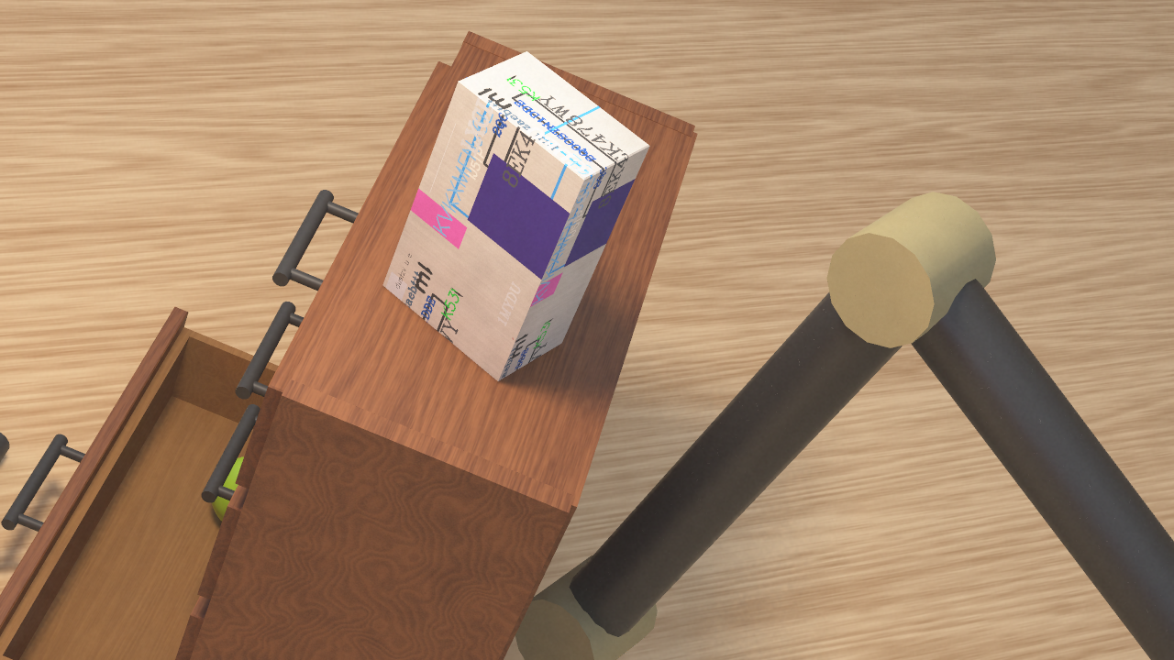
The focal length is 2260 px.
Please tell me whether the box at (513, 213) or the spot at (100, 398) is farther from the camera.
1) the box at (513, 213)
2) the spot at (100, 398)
2
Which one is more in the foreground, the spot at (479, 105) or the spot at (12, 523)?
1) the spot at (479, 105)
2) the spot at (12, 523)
1
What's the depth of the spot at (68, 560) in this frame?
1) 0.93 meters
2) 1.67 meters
2
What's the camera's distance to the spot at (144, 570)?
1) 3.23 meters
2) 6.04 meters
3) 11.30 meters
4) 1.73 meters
4
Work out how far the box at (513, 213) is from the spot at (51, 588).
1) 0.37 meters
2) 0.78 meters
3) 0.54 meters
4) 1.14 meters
3
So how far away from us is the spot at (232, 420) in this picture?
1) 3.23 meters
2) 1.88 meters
2
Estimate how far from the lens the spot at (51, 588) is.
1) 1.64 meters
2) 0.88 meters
1
